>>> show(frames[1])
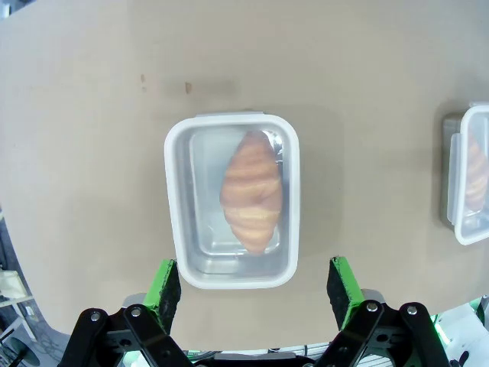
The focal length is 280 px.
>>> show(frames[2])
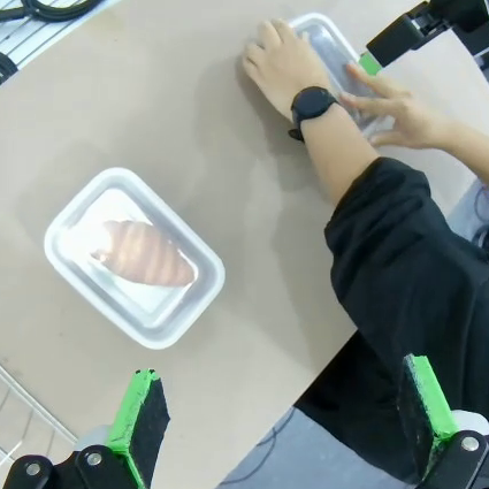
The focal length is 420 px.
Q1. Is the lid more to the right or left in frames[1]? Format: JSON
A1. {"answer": "right"}

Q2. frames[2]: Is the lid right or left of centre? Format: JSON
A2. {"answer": "left"}

